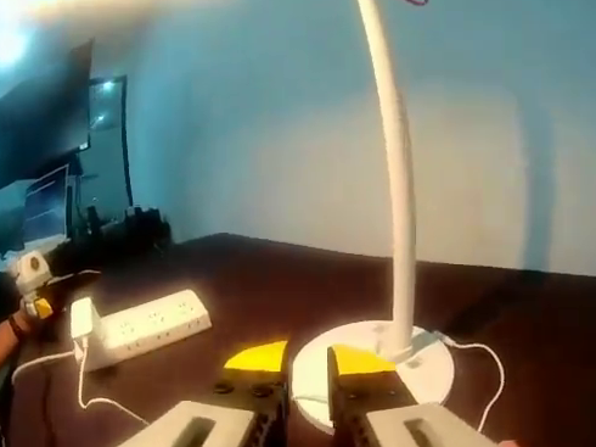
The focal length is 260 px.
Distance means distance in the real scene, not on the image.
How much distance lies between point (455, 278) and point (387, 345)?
214mm

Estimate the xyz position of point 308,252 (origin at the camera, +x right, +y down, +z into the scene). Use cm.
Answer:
(2.4, 6.7, 59.0)

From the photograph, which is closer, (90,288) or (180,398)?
(180,398)

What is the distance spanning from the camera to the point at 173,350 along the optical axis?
0.856ft

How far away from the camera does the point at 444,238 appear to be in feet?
1.356

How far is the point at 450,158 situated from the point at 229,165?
69.4 centimetres

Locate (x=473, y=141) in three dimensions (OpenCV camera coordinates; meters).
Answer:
(0.286, -0.136, 0.337)

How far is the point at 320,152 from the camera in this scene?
0.572m

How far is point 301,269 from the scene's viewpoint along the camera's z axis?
48.9 cm

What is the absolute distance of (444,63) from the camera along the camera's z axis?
1.085 ft

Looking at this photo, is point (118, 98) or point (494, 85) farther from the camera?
point (118, 98)

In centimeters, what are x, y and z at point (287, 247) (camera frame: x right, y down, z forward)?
(-2.6, 6.1, 64.5)

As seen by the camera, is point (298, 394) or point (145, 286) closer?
point (298, 394)

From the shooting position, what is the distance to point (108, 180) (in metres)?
2.167

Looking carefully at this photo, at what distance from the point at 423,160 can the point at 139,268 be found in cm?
72.2

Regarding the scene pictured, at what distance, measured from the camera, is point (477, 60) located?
0.287 metres

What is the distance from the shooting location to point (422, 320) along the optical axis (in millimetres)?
261

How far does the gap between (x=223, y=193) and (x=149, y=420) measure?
0.833 m

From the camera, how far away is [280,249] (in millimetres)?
644

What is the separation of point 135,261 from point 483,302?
33.59 inches

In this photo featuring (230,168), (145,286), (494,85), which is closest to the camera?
(494,85)

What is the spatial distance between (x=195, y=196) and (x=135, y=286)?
27.52 inches

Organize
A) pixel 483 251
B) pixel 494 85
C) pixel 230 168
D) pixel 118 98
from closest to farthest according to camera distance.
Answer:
pixel 494 85, pixel 483 251, pixel 230 168, pixel 118 98
